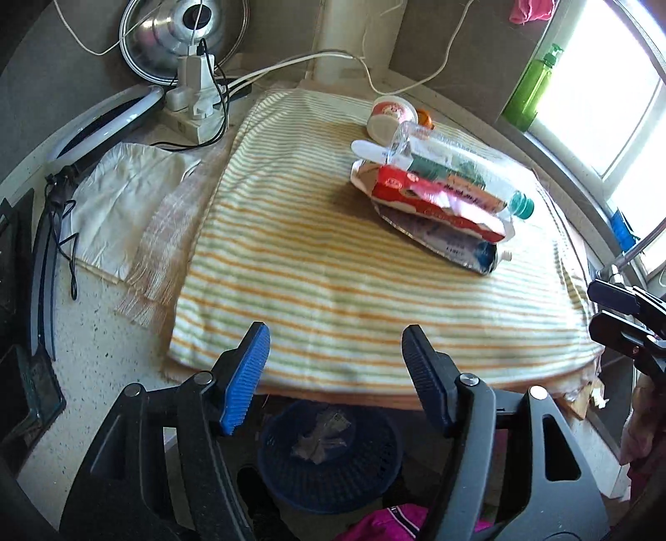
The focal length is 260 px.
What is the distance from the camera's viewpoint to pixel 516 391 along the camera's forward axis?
185 mm

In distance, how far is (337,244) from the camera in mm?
226

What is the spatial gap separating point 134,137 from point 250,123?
7.44 inches

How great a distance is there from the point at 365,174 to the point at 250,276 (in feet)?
0.39

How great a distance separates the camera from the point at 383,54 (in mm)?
485

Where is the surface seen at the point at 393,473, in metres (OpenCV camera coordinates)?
(0.104, 0.364, 0.329)

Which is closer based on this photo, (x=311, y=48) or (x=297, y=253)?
(x=297, y=253)

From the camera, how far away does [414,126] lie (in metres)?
0.21

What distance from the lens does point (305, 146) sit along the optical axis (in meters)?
0.29

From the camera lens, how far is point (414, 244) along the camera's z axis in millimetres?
244

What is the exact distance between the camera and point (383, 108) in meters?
0.29

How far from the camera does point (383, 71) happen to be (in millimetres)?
546

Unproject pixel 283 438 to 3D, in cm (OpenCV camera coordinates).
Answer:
(-11.4, 39.3, 47.8)

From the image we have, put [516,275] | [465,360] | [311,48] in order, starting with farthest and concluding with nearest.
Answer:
1. [311,48]
2. [516,275]
3. [465,360]

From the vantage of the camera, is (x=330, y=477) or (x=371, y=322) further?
(x=330, y=477)

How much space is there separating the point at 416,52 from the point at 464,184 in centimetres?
53.6

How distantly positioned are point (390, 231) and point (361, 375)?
5.43 inches
